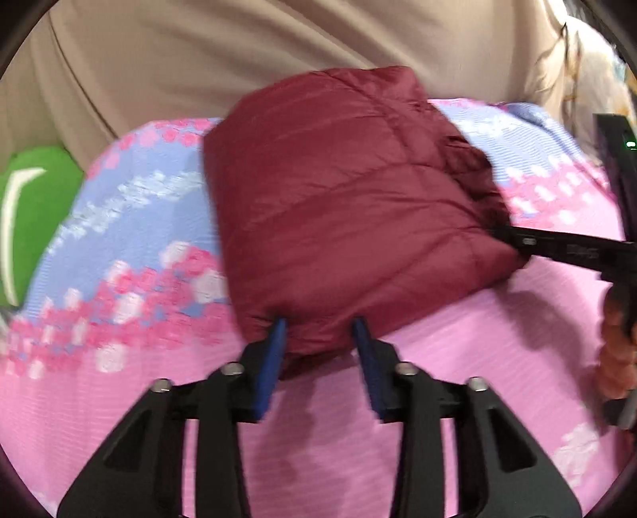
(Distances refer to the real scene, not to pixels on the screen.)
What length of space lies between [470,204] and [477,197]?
0.03 meters

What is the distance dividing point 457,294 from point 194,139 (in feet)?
1.28

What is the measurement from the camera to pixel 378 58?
1.061 feet

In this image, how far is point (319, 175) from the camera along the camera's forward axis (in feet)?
0.49

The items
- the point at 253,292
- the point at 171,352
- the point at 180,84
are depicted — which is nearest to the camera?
the point at 253,292

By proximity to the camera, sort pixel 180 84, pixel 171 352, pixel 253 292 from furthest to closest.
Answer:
pixel 180 84
pixel 171 352
pixel 253 292

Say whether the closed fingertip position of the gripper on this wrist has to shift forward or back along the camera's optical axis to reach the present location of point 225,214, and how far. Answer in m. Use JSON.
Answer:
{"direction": "forward", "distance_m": 0.027}

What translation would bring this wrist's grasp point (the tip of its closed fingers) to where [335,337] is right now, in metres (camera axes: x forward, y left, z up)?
(-0.010, -0.009, -0.004)

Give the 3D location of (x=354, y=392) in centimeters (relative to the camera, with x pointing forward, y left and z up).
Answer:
(13.3, -2.2, -7.9)

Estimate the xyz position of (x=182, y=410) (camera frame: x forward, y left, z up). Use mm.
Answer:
(63, 46, -50)

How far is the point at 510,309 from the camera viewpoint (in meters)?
0.15

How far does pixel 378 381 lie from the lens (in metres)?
0.07

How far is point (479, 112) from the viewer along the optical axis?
1.221ft

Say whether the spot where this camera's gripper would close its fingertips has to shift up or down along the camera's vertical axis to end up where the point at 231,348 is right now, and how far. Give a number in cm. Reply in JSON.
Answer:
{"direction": "down", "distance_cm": 2.6}

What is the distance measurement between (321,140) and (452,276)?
12.7cm

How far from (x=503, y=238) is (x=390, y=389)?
5.87 inches

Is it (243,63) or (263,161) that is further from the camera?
(243,63)

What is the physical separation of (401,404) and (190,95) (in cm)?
45.8

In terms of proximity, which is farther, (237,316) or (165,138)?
(165,138)

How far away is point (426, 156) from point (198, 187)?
0.25m

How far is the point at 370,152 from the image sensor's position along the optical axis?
0.16m

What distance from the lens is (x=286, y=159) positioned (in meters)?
0.16

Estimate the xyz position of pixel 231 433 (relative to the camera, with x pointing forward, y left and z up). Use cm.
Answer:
(4.9, 2.2, -4.4)

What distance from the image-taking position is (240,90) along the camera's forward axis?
0.32 m

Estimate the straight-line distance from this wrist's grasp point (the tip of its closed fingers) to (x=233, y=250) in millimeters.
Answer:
67

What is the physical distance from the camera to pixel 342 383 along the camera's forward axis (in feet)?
0.45

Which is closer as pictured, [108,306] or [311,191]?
[311,191]
